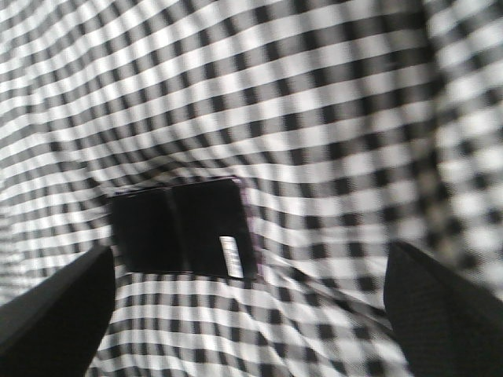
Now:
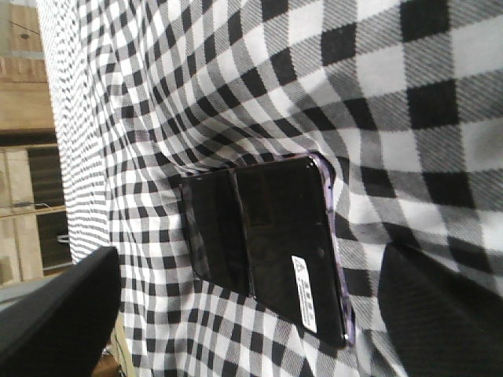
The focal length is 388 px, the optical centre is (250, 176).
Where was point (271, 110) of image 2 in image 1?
[210, 154]
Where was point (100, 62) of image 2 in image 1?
[15, 103]
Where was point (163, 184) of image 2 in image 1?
[94, 203]
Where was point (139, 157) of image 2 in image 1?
[69, 183]
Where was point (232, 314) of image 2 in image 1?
[169, 289]
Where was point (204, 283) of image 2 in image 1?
[136, 275]
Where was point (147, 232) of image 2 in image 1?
[77, 244]
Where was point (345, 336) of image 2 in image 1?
[257, 273]
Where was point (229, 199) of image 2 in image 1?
[166, 207]
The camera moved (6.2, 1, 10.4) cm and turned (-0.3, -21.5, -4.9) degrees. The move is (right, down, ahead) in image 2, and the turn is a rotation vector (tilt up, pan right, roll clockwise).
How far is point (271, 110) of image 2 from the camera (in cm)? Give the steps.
In image 1: (210, 154)
Lens distortion: small
Without the rotation = (210, 154) rotated by (0.3, 21.5, 4.9) degrees = (361, 154)
Disparity in x = 361 − 271 = 90 px
Pixels from centre = 361 − 250 = 111 px
Depth = (focal length × move right − pixels from centre × move ahead) / disparity = (388 × 6.2 − 111 × 10.4) / 90 = (2405.6 − 1154.4) / 90 = 1251.2 / 90 = 13.9 cm
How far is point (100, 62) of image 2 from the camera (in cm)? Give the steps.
In image 1: (15, 103)
Lens distortion: small
Without the rotation = (15, 103) rotated by (0.3, 21.5, 4.9) degrees = (189, 99)
Disparity in x = 189 − 100 = 89 px
Pixels from centre = 189 − 250 = -61 px
Depth = (focal length × move right − pixels from centre × move ahead) / disparity = (388 × 6.2 − (-61) × 10.4) / 89 = (2405.6 − (-634.4)) / 89 = 3040 / 89 = 34.2 cm
